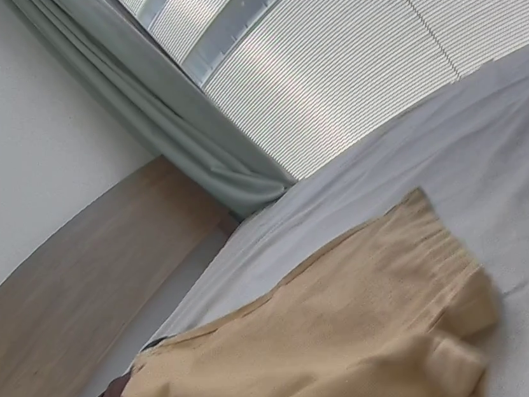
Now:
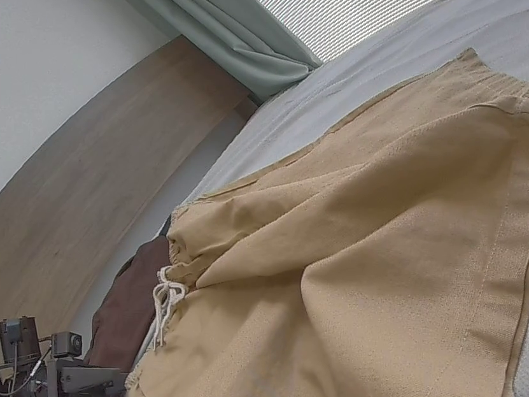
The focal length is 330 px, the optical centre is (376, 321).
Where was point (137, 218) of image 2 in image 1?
[116, 340]
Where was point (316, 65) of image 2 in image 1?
[290, 184]
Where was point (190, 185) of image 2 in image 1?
[164, 313]
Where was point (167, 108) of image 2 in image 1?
[148, 227]
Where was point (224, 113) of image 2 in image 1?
[205, 231]
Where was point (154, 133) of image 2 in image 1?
[135, 253]
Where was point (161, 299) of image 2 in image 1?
out of view
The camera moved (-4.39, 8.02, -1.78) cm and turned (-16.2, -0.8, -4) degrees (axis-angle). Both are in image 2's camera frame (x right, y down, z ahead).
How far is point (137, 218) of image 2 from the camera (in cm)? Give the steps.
In image 1: (116, 340)
Lens distortion: too large to triangulate
Depth ≈ 86.9 cm
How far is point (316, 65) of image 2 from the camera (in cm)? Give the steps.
In image 1: (290, 184)
Lens distortion: too large to triangulate
Depth ≈ 105.5 cm
